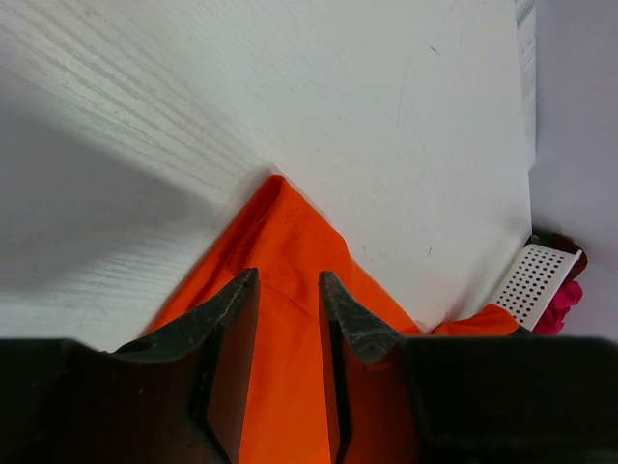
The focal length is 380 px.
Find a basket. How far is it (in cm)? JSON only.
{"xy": [534, 280], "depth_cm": 67.7}
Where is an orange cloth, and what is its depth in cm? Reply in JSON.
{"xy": [285, 232], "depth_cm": 18.1}
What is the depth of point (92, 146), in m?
0.11
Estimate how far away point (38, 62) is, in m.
0.10
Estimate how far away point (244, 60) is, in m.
0.14
